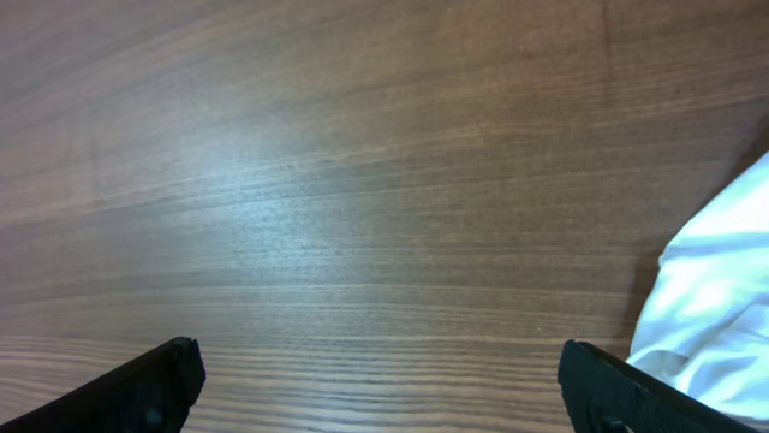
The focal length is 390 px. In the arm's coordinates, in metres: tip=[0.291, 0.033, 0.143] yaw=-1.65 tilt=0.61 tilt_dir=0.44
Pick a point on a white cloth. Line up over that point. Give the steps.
White cloth: pixel (701, 338)
Going straight down, the gripper lands at: (464, 292)
Offset right in the picture ≈ 0.116 m
Offset up in the picture ≈ -0.016 m
Picture right, in the arm's axes = (cos(yaw), sin(yaw)) = (cos(-1.65), sin(-1.65)) = (-0.079, -0.997)
Picture up, in the arm's axes = (-sin(yaw), cos(yaw)) = (0.997, -0.079)
Move = offset right × picture right + offset up × picture up = 0.116 × (-0.079, -0.997) + (-0.016) × (0.997, -0.079) = (-0.025, -0.114) m
New position = tip + move = (0.291, 0.033) + (-0.025, -0.114) = (0.266, -0.081) m
Length of the move = √((-0.025)² + (-0.114)²) = 0.117 m
Lined up to begin with (within 0.02 m)? 0.117 ≥ 0.02, so no
